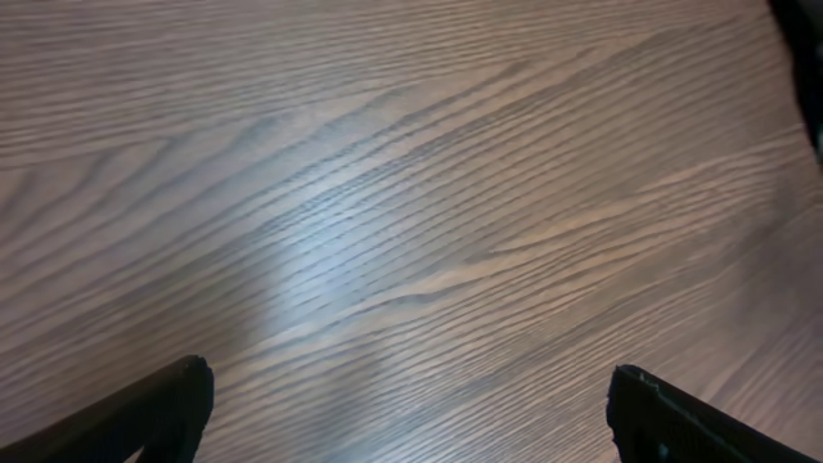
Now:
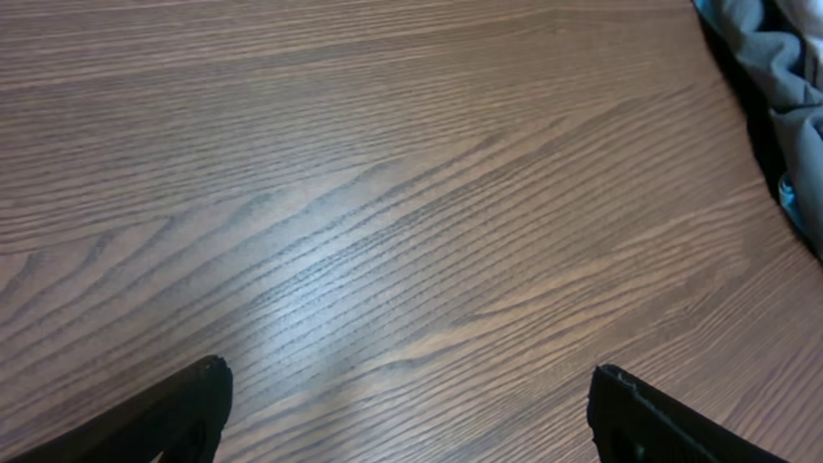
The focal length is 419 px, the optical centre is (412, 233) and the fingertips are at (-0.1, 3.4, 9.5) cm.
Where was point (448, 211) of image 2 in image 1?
[464, 143]
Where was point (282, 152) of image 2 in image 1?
[289, 72]
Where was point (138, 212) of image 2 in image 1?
[136, 131]
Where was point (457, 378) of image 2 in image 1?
[469, 315]
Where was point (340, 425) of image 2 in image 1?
[348, 356]
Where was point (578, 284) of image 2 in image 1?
[597, 226]
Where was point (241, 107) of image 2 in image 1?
[245, 21]
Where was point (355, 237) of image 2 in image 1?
[366, 166]
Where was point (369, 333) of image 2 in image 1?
[380, 266]
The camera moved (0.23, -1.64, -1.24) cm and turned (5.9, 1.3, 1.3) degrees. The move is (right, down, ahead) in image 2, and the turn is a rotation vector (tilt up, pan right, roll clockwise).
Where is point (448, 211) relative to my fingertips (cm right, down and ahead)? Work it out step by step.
Match in image 1: (464, 143)
Lens distortion: small
Without the rotation = (464, 143) rotated by (-5.9, -1.3, -1.3) degrees = (452, 186)
Disparity in y = 186 - 211 = -25 px
Pixels from centre = 186 - 233 = -47 px
Depth = (focal length * move down - pixels from centre * move ahead) / disparity = (419 * (-1.64) - (-47) * (-1.24)) / (-25) = (-687.16 - 58.28) / (-25) = -745.44 / (-25) = 29.8 cm
Right of the camera = (x - centre x) * depth / focal length = (448 - 412) * 29.8 / 419 = 2.6 cm
Down from the camera = (y - centre y) * depth / focal length = (211 - 233) * 29.8 / 419 = -1.6 cm
From the fingertips = (right, down, depth) - fingertips = (2.6, -1.6, 29.8) - (-0.1, 3.4, 9.5) = (2.7, -5.0, 20.3) cm
Would closing now pinch that exact spot? no
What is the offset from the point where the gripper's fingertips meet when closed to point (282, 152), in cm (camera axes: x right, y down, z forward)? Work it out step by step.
Match in image 1: (289, 72)
Lens distortion: small
Without the rotation = (289, 72) rotated by (-5.9, -1.3, -1.3) degrees = (280, 122)
Disparity in y = 122 - 152 = -30 px
Pixels from centre = 122 - 233 = -111 px
Depth = (focal length * move down - pixels from centre * move ahead) / disparity = (419 * (-1.64) - (-111) * (-1.24)) / (-30) = (-687.16 - 137.64) / (-30) = -824.8 / (-30) = 27.5 cm
Right of the camera = (x - centre x) * depth / focal length = (282 - 412) * 27.5 / 419 = -8.5 cm
Down from the camera = (y - centre y) * depth / focal length = (152 - 233) * 27.5 / 419 = -5.3 cm
From the fingertips = (right, down, depth) - fingertips = (-8.5, -5.3, 27.5) - (-0.1, 3.4, 9.5) = (-8.4, -8.7, 18.0) cm
Would closing now pinch that exact spot? no
